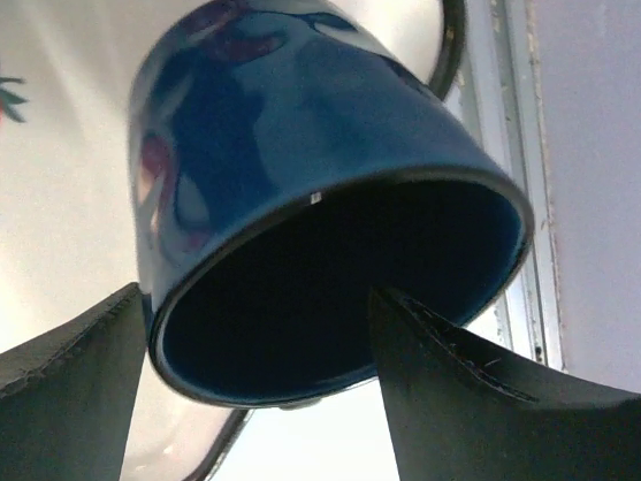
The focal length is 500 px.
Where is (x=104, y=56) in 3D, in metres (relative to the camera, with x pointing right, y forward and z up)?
(-0.075, 0.163, 0.064)

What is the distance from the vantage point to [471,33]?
226 millimetres

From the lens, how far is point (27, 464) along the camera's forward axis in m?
0.068

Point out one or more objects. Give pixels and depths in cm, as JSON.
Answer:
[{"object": "navy blue cup", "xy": [308, 107], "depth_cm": 10.8}, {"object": "white strawberry-print tray", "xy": [67, 129], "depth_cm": 16.7}]

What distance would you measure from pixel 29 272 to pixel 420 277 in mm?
145

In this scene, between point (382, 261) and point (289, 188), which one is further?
point (382, 261)

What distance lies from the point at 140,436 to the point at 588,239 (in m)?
0.249

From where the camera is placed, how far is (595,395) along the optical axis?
69 millimetres

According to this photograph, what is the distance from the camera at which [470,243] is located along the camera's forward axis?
146 mm

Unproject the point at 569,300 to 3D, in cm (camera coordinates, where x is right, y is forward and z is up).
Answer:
(14.8, 31.7, -3.6)

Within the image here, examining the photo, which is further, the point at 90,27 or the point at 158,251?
the point at 90,27

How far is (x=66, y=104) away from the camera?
6.45 inches

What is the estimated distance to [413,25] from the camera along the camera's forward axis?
0.192m

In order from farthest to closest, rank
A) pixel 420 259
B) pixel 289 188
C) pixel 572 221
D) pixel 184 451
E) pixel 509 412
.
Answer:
pixel 572 221
pixel 184 451
pixel 420 259
pixel 289 188
pixel 509 412

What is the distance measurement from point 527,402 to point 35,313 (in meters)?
0.185

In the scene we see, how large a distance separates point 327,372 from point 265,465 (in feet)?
0.402

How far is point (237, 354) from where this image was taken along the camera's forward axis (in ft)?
0.482

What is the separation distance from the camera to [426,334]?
0.103 m
